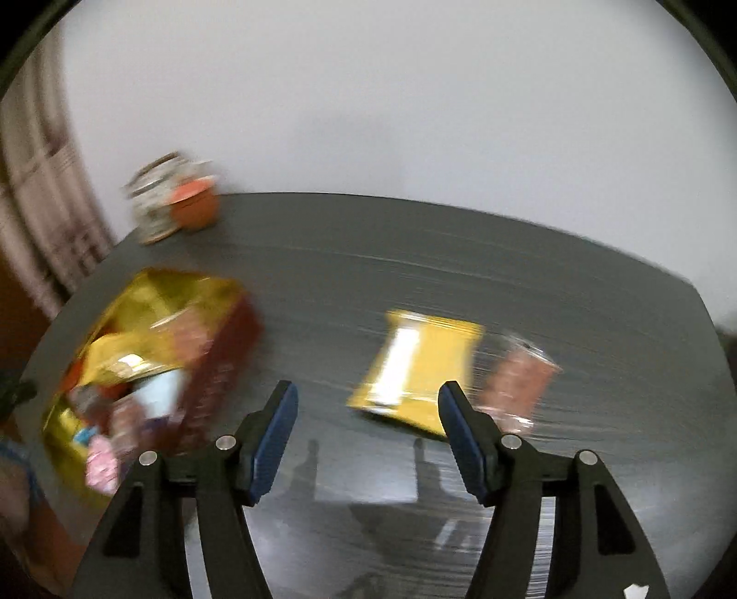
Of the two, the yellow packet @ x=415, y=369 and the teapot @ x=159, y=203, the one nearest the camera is the yellow packet.
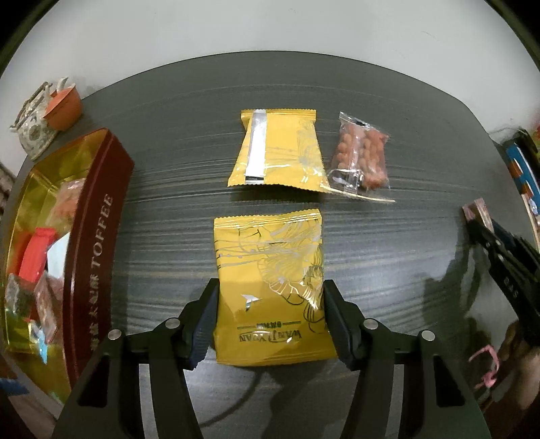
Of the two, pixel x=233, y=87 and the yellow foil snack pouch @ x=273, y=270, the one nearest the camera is the yellow foil snack pouch @ x=273, y=270.
